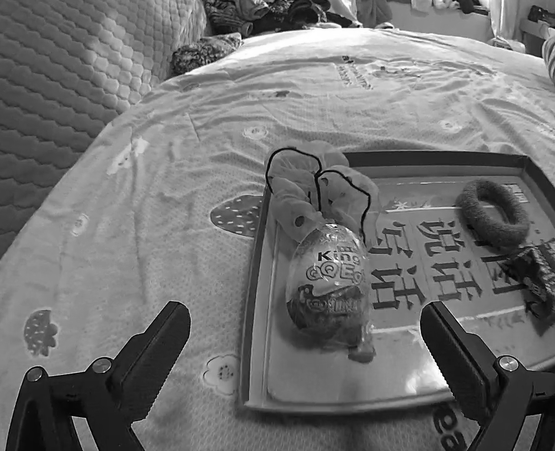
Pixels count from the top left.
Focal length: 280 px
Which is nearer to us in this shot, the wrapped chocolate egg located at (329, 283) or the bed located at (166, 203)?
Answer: The wrapped chocolate egg
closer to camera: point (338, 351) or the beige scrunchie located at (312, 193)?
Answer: Point (338, 351)
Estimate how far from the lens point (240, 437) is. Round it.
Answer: About 14 centimetres
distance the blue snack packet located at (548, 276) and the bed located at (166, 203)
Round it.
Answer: About 38 centimetres
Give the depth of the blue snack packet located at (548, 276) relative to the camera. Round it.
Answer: About 14 centimetres
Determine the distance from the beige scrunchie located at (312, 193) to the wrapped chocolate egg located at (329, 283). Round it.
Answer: About 9 centimetres
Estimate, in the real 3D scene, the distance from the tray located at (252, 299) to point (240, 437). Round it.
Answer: About 9 centimetres
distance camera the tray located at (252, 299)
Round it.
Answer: About 18 centimetres
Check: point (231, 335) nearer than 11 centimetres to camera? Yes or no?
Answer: No
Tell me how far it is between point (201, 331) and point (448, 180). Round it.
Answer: About 28 centimetres
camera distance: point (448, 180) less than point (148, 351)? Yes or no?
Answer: No
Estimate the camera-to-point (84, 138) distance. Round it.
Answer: About 54 centimetres
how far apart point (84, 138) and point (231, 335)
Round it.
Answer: About 62 centimetres
